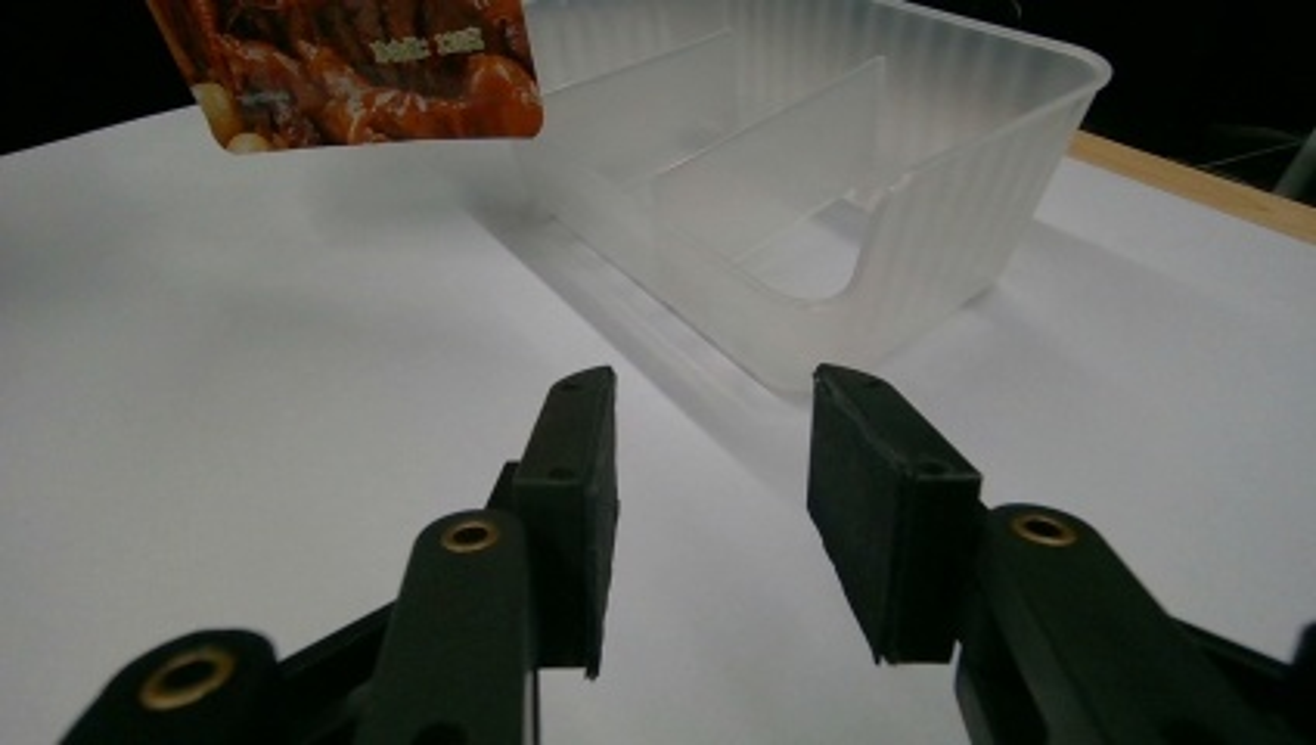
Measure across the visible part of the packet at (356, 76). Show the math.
Actual span: about 15.9 cm
Edge pixels: (184, 76), (535, 76)
Span in pixels = 535 - 184 = 351 px
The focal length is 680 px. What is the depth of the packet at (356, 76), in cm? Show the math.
Depth = focal length * actual span / span in pixels = 680 * 15.9 / 351 = 30.8 cm
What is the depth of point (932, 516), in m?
0.07
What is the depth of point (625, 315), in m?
0.29
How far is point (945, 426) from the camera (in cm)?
23.9
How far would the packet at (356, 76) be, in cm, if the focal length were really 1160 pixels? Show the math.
Depth = focal length * actual span / span in pixels = 1160 * 15.9 / 351 = 52.5 cm
